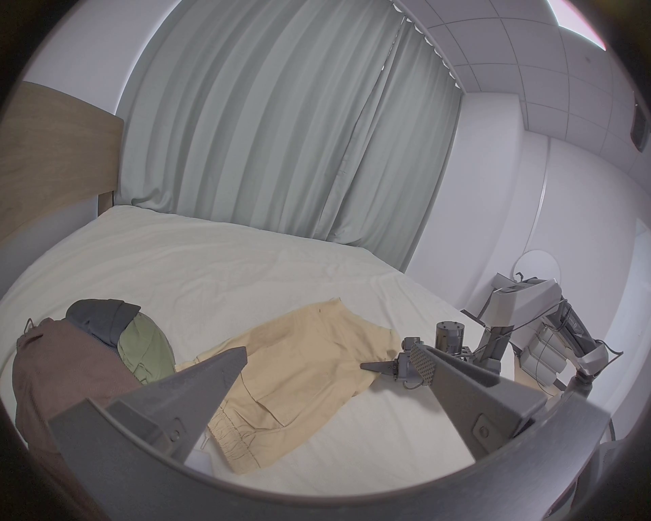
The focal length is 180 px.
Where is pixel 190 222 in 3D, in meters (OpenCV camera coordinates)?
(-0.716, -0.207, 0.780)

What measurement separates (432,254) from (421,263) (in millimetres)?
182

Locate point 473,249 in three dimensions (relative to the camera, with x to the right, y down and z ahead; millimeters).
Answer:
(1761, -133, 1709)

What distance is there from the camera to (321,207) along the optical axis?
4.295 ft

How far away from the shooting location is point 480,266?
1687mm

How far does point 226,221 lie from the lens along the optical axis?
3.345 feet

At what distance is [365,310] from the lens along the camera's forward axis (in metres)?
0.588

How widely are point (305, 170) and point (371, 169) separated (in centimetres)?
56.7

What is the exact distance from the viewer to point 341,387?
0.870ft

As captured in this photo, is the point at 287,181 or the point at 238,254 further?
the point at 287,181

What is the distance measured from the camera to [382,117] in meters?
1.133

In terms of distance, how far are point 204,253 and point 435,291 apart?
2356 mm

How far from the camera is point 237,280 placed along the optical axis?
1.591ft

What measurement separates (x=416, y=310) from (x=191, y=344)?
0.815 m

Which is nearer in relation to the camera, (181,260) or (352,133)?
(181,260)

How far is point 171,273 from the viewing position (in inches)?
15.02

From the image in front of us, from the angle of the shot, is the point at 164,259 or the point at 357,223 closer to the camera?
the point at 164,259

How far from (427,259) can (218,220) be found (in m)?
2.210

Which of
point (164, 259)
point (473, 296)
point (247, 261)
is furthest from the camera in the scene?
point (473, 296)

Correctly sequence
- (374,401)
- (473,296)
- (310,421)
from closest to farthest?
(310,421), (374,401), (473,296)

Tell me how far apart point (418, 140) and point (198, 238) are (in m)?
1.973

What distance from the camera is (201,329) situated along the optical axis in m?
0.285

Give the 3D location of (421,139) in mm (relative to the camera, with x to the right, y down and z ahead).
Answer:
(966, -1222, 1406)
